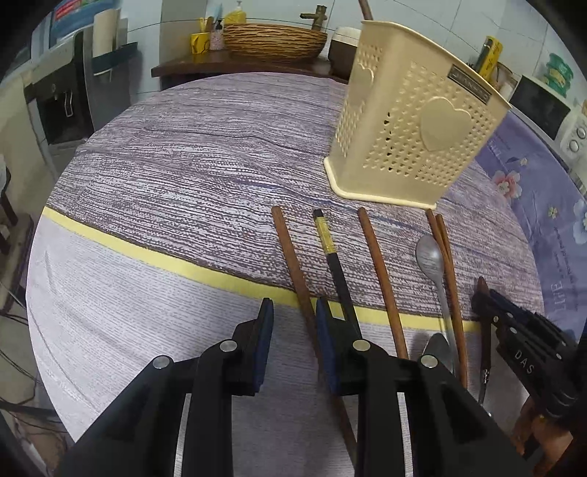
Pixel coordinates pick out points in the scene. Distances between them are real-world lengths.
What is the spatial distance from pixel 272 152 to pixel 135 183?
13.9cm

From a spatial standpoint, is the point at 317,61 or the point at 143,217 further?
the point at 317,61

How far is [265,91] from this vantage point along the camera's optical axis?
1.089 feet

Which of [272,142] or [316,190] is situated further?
[272,142]

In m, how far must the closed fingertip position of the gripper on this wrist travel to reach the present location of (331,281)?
0.03

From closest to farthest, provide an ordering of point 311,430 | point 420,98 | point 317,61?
point 311,430
point 420,98
point 317,61

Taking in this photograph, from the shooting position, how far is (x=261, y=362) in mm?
75

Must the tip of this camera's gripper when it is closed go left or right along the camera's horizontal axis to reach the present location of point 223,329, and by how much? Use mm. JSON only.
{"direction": "left", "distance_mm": 40}

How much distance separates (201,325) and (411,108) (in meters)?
0.20

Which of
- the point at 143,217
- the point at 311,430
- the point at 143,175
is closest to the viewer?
the point at 311,430

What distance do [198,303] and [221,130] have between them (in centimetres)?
20.4

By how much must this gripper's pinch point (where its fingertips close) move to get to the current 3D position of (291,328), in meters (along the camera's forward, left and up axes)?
(-0.006, 0.001, -0.013)

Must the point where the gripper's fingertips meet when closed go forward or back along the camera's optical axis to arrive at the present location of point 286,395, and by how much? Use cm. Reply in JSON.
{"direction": "back", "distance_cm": 2.9}

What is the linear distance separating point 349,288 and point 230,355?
9.7cm

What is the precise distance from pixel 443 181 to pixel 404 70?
12.8 centimetres

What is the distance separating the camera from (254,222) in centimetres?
16.2

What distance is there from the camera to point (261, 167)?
0.20 metres

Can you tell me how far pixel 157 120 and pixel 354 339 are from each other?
1.087 ft

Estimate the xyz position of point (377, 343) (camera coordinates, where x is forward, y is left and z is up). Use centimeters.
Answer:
(12.7, -5.3, -6.2)

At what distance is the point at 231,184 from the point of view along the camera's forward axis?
0.18 m

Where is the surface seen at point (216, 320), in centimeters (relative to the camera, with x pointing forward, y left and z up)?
(11.9, 4.4, -4.2)

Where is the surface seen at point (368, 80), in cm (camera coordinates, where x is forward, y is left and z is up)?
(11.9, -5.2, 11.5)

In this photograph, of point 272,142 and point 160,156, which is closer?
point 160,156

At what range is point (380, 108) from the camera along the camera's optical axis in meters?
0.12

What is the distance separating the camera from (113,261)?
0.399 feet

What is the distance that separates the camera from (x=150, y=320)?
0.11 m

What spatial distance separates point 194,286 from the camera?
0.13m
